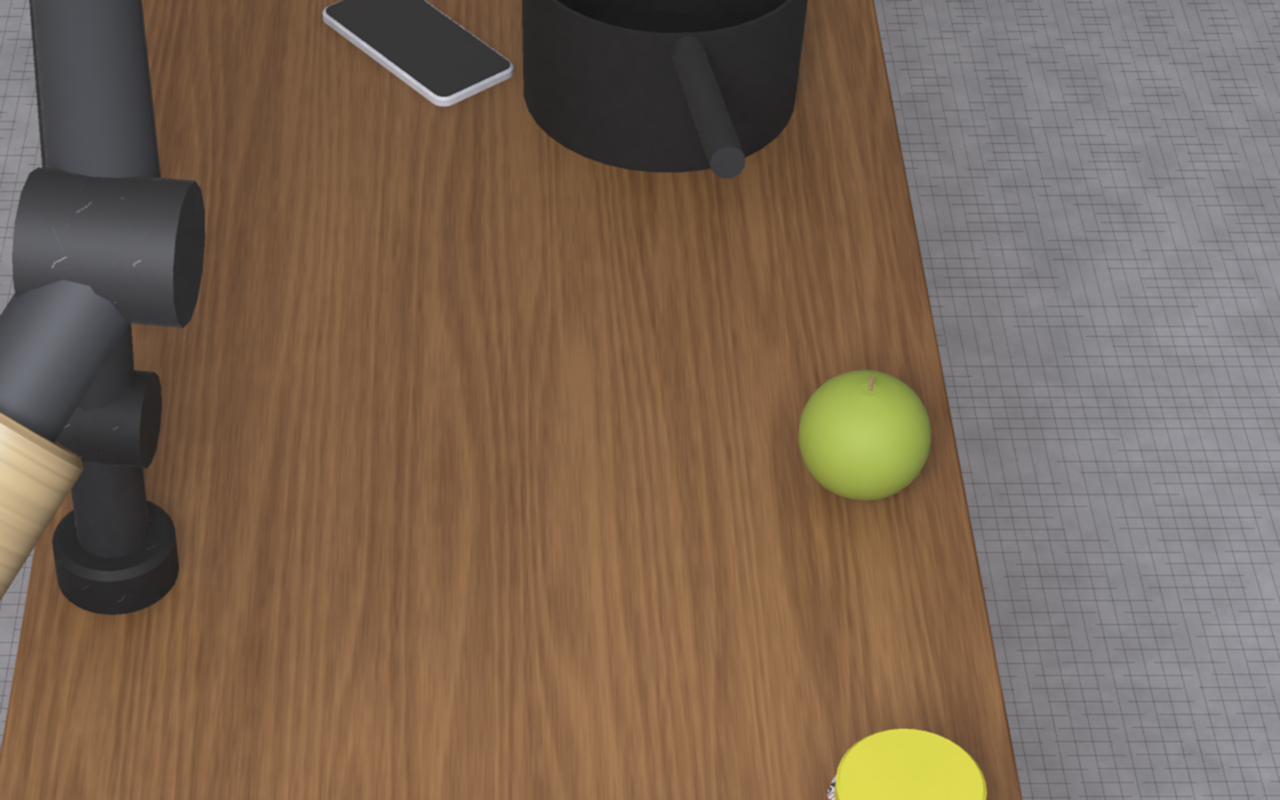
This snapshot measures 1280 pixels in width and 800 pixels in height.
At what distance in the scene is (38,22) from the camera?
3.434 ft

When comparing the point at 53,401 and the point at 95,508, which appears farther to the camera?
the point at 95,508

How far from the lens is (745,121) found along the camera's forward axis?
1.911m

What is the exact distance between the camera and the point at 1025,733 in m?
2.445

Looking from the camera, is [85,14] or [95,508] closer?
[85,14]

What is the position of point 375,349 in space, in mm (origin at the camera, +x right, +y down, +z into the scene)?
(-167, -32, 1770)

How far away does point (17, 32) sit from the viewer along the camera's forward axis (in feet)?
10.419

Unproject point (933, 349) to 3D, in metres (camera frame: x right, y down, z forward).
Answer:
(0.188, -0.032, 1.791)

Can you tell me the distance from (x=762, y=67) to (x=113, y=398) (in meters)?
0.576

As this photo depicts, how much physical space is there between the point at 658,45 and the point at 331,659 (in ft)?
1.650

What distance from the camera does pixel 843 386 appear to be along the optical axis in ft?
5.425

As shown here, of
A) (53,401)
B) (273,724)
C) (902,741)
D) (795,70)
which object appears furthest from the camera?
(795,70)

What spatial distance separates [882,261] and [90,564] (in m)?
0.579

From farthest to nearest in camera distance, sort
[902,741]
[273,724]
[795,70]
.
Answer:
[795,70] > [273,724] > [902,741]

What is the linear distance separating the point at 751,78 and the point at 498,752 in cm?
56.7

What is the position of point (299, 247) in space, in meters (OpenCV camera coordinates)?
(-0.224, -0.100, 1.843)

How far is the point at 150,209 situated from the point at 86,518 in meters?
0.604

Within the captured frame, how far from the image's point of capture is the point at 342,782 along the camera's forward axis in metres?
1.505

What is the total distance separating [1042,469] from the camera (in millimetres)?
2699

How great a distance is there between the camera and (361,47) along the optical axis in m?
2.009

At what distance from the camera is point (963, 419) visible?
274.8 cm

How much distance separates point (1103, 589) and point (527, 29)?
3.071ft

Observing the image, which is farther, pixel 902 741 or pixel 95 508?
pixel 95 508
